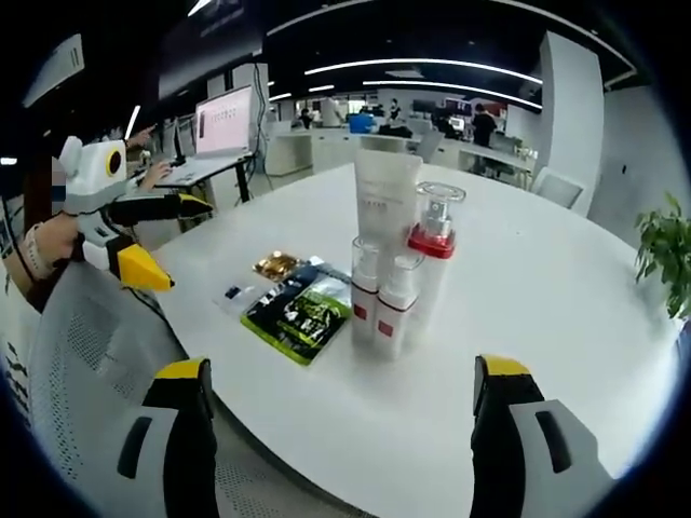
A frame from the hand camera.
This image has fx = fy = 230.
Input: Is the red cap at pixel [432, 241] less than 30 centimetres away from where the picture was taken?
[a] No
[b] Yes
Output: [b] Yes
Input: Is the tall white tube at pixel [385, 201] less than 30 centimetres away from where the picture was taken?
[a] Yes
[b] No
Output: [a] Yes
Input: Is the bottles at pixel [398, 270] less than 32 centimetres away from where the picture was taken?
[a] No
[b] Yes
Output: [b] Yes
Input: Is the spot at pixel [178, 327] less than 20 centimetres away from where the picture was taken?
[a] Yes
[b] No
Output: [b] No
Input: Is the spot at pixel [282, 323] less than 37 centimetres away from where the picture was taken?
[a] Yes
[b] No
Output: [a] Yes
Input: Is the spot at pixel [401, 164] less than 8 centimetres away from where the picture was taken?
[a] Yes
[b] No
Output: [b] No
